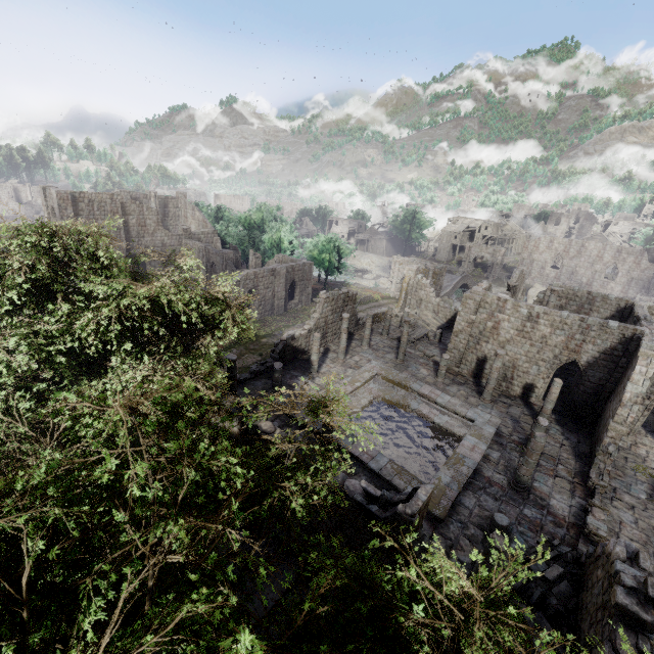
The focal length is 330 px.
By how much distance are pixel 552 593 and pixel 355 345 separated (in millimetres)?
20228

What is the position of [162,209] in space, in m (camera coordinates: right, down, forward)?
(-27.13, -19.36, 54.09)

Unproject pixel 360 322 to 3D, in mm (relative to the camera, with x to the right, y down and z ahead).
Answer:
(3301, -457, 32500)

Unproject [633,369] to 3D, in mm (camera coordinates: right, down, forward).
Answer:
(16218, 2247, 17328)

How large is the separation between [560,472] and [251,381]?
18996 mm

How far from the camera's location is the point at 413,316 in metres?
36.5

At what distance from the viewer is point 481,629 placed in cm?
363

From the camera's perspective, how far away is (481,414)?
69.6ft

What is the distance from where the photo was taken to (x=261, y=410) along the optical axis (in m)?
6.43

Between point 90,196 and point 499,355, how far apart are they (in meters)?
45.9

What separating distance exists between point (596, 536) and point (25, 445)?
20.2 m

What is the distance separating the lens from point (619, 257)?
55094 millimetres

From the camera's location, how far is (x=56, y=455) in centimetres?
786

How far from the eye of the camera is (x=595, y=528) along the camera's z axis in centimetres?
1374

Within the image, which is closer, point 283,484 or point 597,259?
point 283,484

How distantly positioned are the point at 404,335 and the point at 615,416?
43.7 feet

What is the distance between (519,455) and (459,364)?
29.9 ft

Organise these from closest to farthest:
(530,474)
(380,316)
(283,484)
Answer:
(283,484), (530,474), (380,316)

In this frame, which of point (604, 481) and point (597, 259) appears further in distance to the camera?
point (597, 259)

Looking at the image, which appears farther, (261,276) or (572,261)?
(572,261)

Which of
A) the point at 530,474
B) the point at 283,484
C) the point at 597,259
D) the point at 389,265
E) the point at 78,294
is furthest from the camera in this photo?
the point at 389,265

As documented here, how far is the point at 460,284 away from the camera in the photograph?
58.5 m

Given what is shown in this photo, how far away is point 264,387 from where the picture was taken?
73.2 ft
